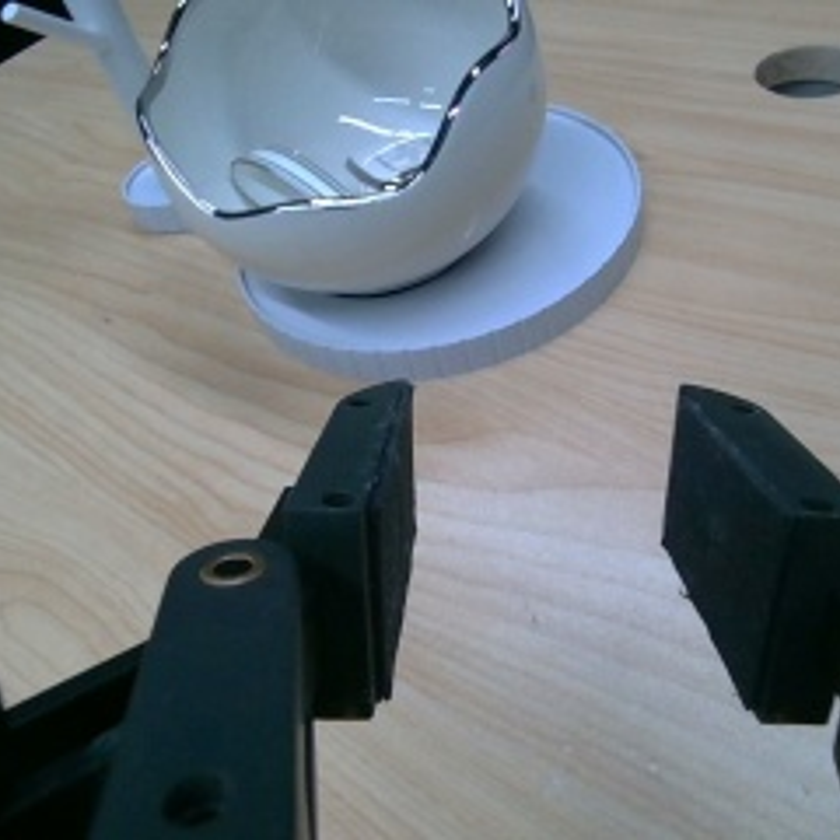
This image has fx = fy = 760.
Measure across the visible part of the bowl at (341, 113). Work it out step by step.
Actual span ≈ 12.4 cm
Edges: (148, 147), (533, 147)
Span in the image = 533 - 148 = 385 px
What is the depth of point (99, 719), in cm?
6.6
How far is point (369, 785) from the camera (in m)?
0.19
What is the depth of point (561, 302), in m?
0.27
